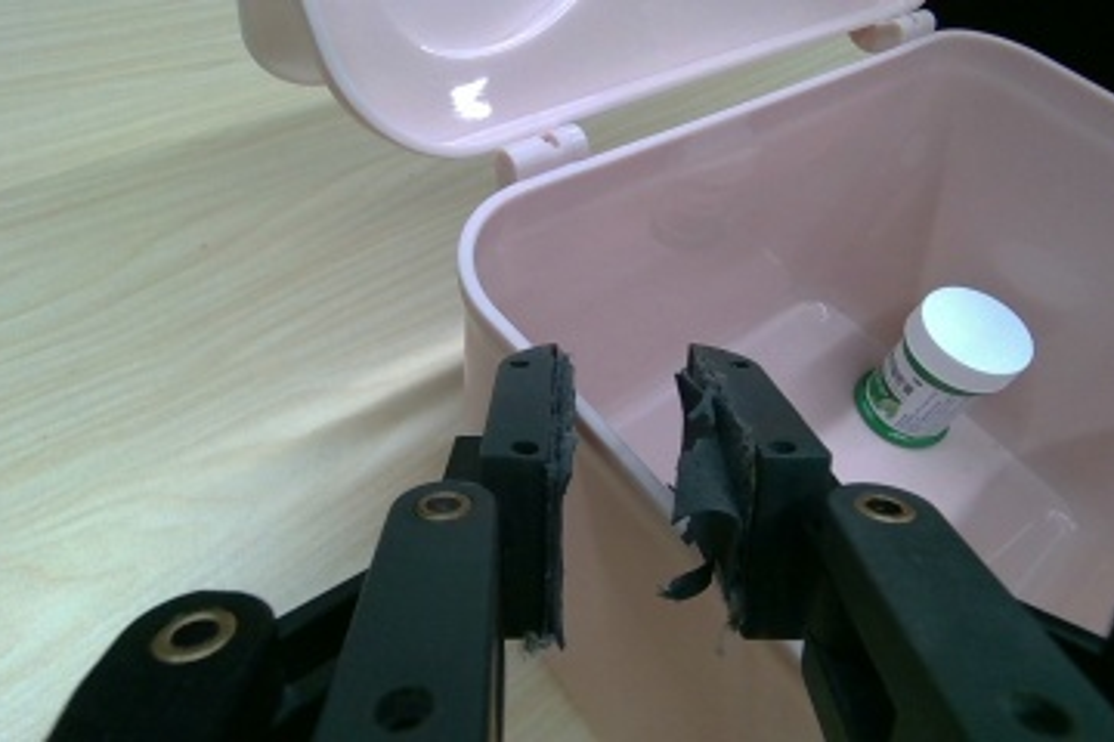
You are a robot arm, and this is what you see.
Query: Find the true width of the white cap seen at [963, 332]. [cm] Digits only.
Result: 3.9
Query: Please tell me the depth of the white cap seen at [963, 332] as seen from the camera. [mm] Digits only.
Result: 237
